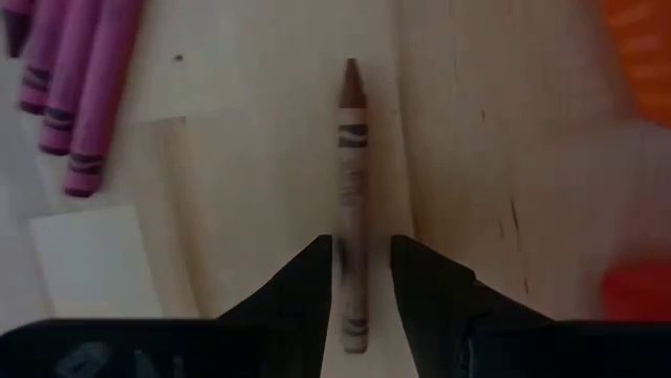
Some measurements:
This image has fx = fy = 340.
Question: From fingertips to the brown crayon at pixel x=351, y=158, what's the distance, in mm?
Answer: 31 mm in a straight line.

